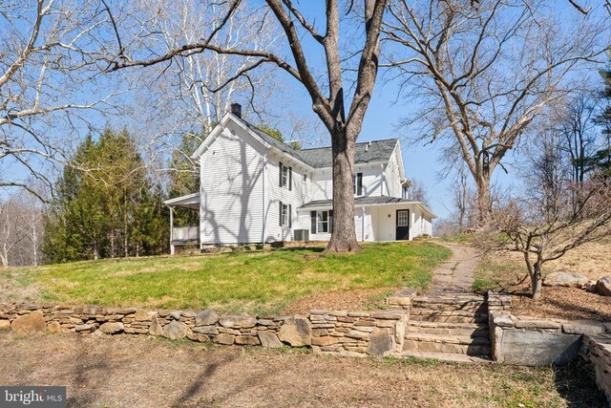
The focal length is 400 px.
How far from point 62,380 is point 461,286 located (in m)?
6.66

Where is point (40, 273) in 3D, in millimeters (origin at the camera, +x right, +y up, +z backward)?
(-7564, -1990, -11375)

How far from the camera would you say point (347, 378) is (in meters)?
4.54

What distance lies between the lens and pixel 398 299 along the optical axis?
6.27 m

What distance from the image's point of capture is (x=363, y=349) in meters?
5.35

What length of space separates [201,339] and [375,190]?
1802cm

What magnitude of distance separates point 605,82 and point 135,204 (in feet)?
98.0

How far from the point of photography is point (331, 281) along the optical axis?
8.05 metres

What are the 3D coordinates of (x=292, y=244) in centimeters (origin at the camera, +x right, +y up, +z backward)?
(-67, -209, -2075)

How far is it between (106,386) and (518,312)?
532cm

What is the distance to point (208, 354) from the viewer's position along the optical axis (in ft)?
18.5

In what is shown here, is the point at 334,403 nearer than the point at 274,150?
Yes

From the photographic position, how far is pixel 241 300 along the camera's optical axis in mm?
7043

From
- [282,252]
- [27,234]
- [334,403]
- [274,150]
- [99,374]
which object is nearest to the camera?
[334,403]

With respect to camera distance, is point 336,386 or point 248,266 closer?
point 336,386

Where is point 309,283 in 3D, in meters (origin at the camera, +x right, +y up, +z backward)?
(0.09, -1.59, -7.98)

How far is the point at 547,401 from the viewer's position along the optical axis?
3779 millimetres

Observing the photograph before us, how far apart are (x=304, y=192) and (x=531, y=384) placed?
19.9m

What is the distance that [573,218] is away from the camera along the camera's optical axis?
586 cm

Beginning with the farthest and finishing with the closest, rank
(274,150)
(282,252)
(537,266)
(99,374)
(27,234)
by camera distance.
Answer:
1. (27,234)
2. (274,150)
3. (282,252)
4. (537,266)
5. (99,374)

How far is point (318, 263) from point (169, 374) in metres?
5.24

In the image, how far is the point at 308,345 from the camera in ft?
18.3

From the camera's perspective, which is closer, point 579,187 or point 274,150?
point 579,187
